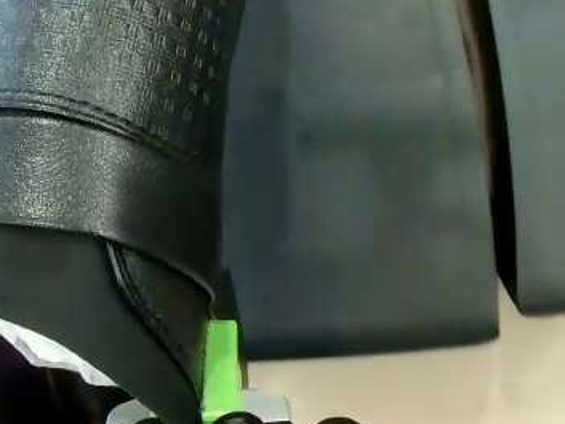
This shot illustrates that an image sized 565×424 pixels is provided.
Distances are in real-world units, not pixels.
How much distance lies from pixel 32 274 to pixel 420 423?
26.3cm

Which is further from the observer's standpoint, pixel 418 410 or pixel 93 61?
pixel 418 410

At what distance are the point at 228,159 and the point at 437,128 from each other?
0.09 meters

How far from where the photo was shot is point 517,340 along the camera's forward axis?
0.947ft

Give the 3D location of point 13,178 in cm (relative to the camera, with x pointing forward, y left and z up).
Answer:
(9.4, 4.7, 0.6)

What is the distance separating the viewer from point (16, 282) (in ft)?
0.30

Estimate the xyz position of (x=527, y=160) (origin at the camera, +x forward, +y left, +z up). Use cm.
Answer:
(22.0, -9.9, 2.0)

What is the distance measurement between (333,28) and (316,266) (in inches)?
3.88

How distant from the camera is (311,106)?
23.1cm

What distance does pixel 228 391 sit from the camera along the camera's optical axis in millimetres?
118

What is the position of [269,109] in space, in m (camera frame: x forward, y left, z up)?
(0.236, 0.005, 0.042)

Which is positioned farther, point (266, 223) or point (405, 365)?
point (405, 365)

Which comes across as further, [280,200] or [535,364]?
[535,364]

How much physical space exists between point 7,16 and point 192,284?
0.215 feet

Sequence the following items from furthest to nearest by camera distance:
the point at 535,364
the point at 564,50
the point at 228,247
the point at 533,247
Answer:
the point at 535,364, the point at 228,247, the point at 533,247, the point at 564,50

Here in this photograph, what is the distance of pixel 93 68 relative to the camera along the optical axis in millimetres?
102

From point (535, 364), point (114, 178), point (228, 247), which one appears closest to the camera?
point (114, 178)

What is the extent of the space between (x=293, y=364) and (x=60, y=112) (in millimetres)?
248

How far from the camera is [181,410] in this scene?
0.345 feet

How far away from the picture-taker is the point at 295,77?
0.23 metres

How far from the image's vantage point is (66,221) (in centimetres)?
9.5

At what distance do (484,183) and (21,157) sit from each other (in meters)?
0.18

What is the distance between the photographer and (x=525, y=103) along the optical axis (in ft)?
0.70
